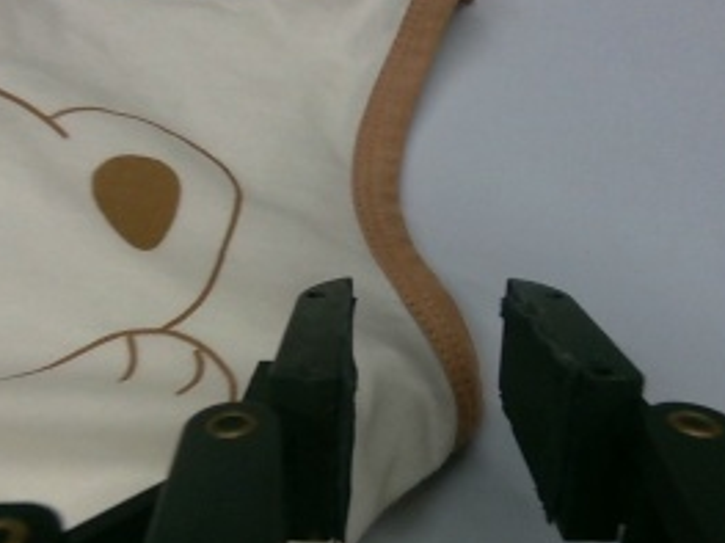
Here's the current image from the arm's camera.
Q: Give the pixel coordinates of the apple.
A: There isn't an apple in this view.
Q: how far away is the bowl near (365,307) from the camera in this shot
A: I can't tell, because I don't see any bowl.
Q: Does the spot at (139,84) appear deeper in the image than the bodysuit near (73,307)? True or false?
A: True
